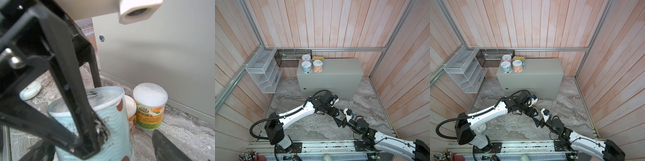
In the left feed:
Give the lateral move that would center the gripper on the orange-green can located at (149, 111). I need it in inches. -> 4.0 inches to the right
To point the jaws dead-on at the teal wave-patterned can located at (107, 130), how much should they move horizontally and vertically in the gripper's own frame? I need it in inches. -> 0.1 inches to the right, 1.0 inches up
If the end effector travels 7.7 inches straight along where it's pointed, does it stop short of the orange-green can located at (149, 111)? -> no
